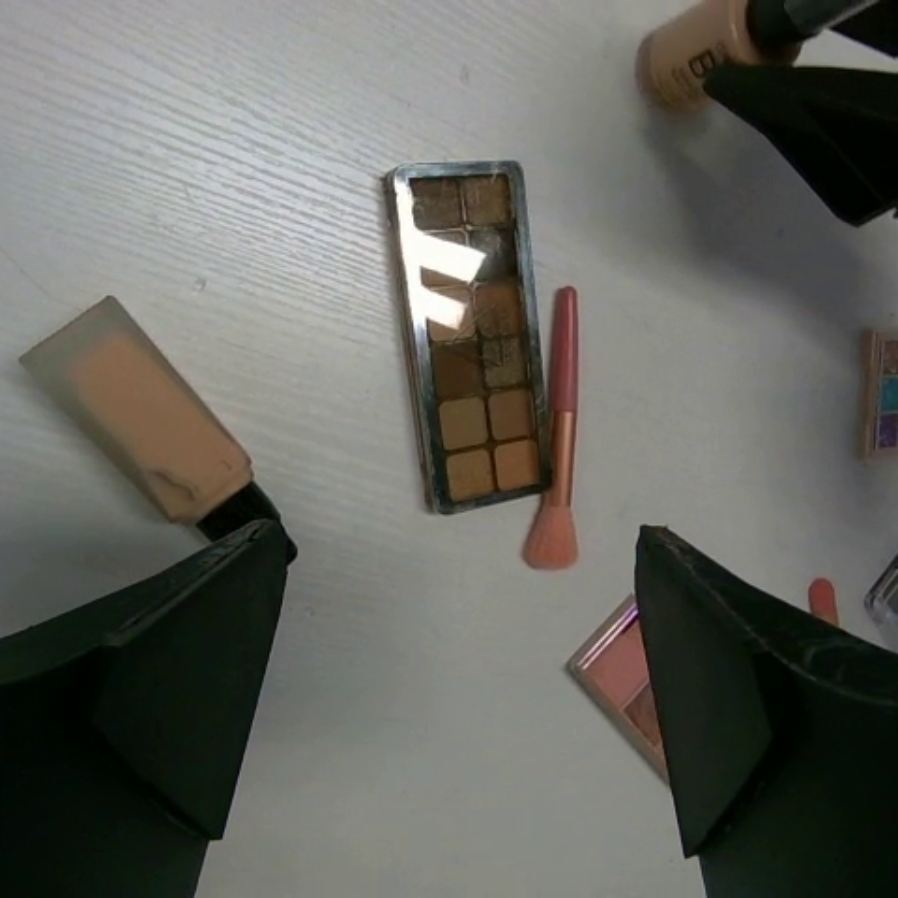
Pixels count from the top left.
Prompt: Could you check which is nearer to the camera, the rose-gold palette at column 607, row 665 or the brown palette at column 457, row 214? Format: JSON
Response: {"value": "brown palette"}

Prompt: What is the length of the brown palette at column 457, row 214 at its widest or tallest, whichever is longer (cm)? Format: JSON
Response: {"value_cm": 12.8}

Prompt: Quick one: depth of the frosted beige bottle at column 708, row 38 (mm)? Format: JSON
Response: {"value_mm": 263}

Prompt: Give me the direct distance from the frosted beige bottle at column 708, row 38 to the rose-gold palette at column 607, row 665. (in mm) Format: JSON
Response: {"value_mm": 256}

